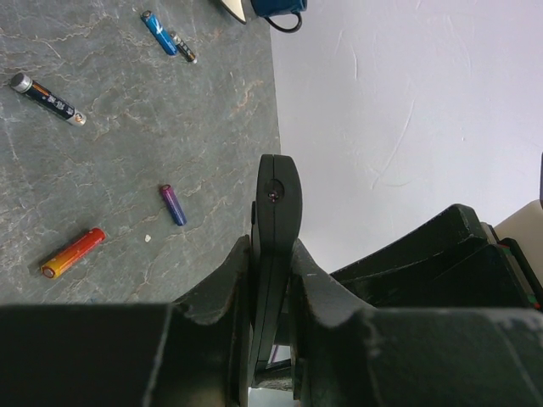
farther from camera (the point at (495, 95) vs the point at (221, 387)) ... point at (495, 95)
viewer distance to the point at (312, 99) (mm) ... 706
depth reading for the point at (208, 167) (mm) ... 393
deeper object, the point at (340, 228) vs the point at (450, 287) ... point at (340, 228)
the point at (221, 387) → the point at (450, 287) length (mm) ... 141
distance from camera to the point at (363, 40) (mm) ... 661
